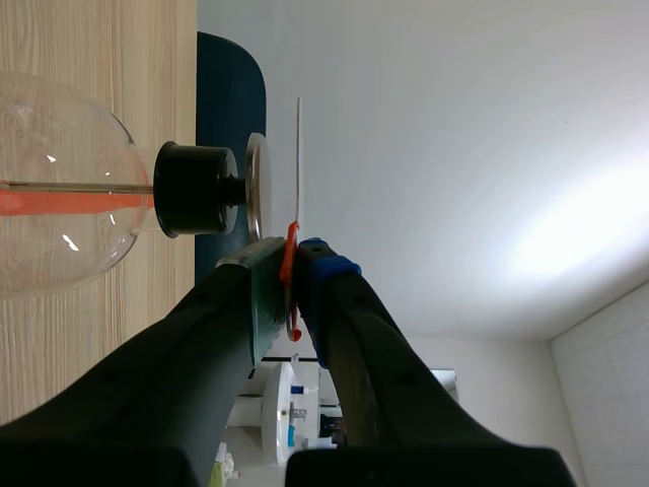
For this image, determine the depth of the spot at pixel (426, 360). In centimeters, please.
247.5 centimeters
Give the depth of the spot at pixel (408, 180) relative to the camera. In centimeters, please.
129.1 centimeters
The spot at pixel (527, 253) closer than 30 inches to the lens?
no
